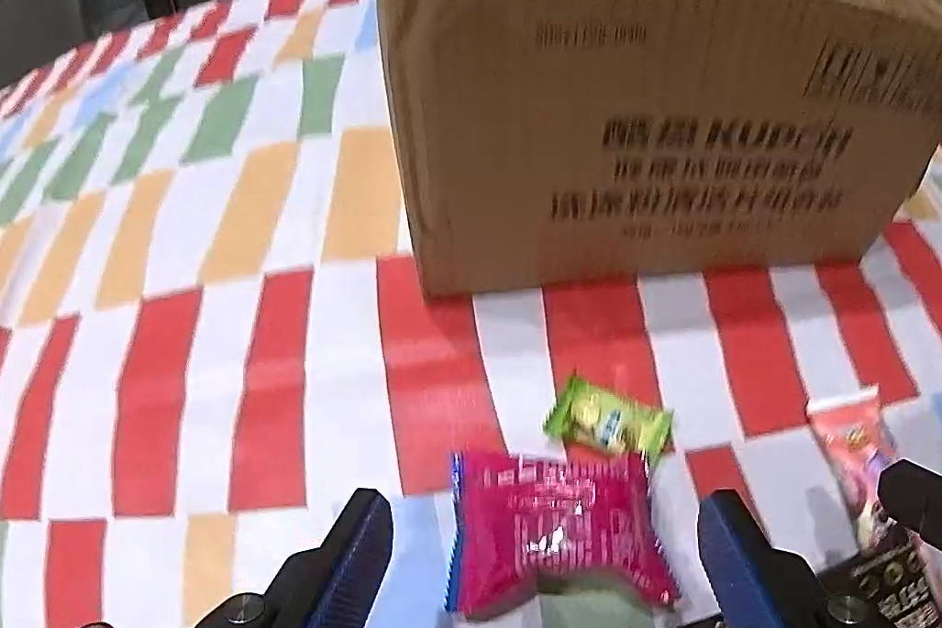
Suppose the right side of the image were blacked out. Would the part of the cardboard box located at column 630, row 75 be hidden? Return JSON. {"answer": "yes"}
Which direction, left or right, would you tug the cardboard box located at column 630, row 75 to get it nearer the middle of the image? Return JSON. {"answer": "left"}
